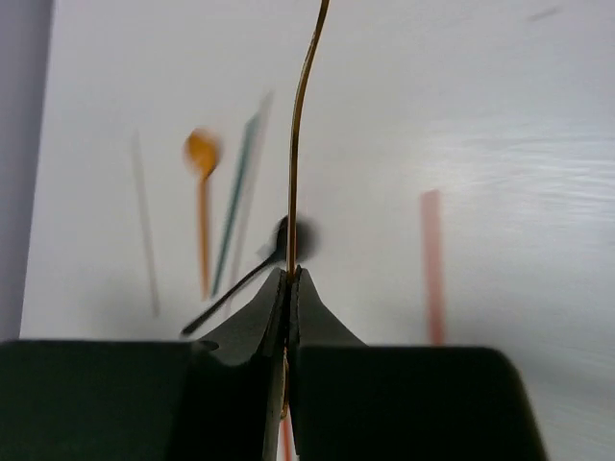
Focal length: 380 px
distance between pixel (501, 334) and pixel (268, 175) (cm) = 23.9
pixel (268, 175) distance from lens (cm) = 36.6
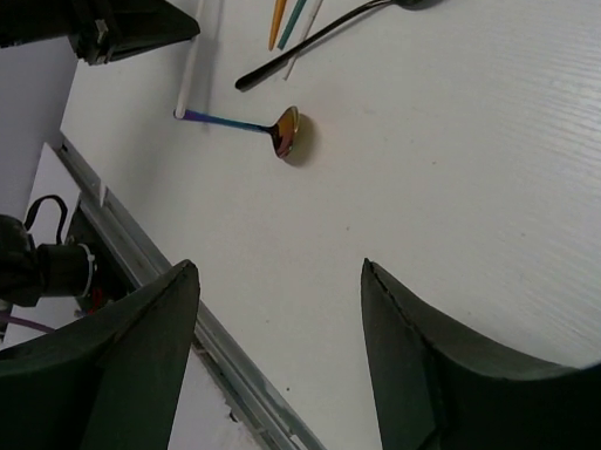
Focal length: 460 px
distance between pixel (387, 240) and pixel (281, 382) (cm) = 13.6
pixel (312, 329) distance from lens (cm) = 32.3
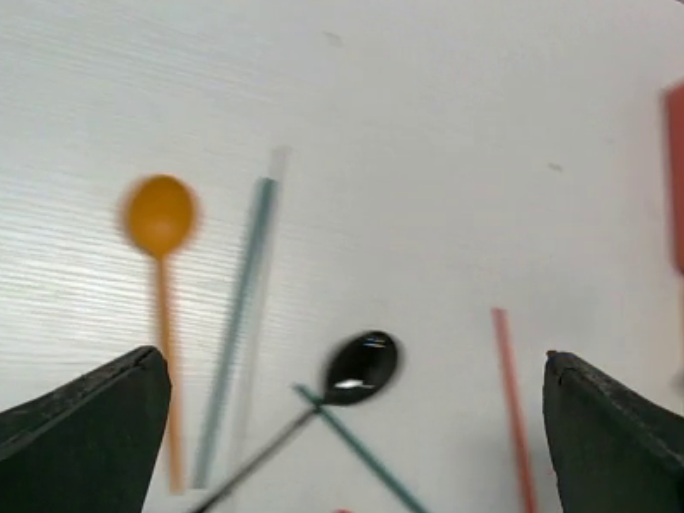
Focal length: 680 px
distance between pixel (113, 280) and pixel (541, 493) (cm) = 32.5
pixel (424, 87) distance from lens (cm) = 50.4
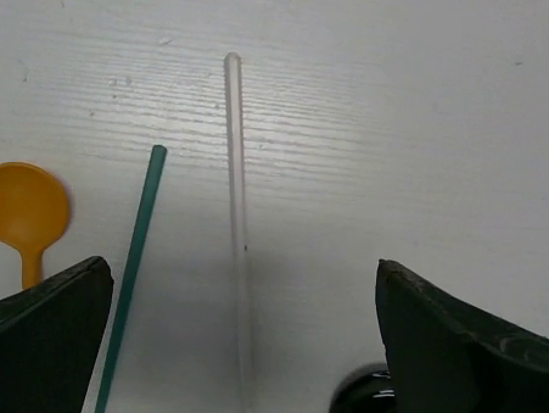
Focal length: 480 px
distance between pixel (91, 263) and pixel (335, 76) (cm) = 16.6
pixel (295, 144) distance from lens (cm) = 25.0
